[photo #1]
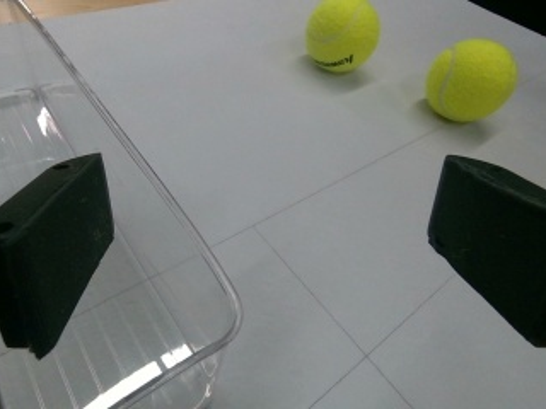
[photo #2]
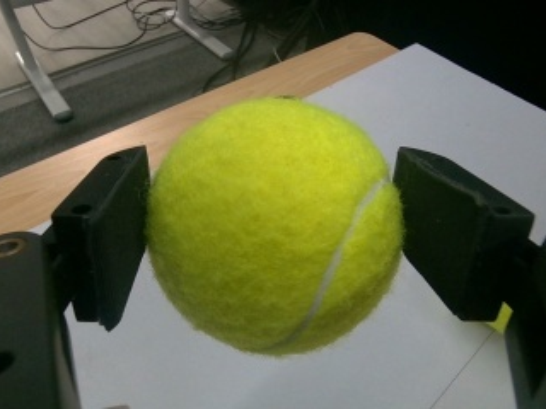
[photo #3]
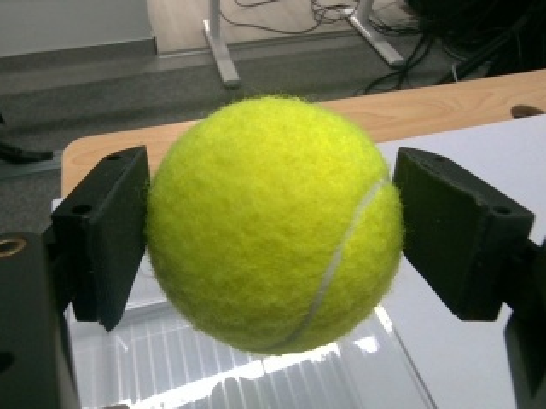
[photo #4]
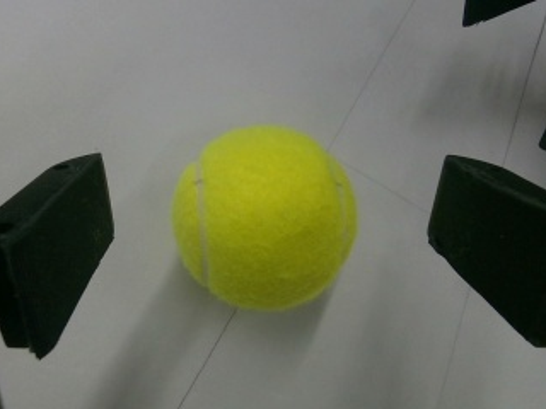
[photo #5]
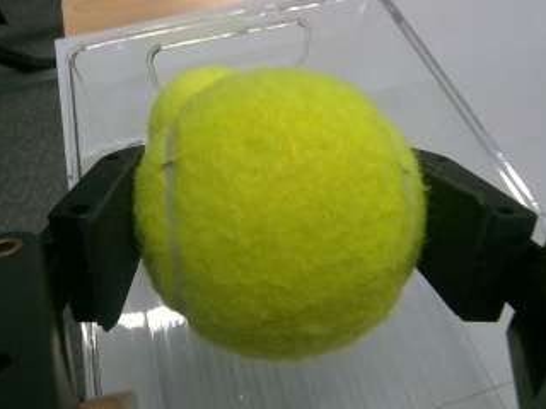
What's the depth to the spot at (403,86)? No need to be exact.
259 mm
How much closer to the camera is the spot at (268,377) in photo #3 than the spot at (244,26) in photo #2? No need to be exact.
1754 mm
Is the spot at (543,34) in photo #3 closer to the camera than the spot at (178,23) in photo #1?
No
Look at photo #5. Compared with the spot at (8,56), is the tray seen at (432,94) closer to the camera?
Yes
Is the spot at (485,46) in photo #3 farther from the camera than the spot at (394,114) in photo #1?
Yes
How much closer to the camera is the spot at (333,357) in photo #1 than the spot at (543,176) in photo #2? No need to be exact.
245 mm
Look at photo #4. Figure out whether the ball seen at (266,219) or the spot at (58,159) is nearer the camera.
The ball seen at (266,219)
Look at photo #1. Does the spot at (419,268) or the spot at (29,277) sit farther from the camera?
The spot at (419,268)
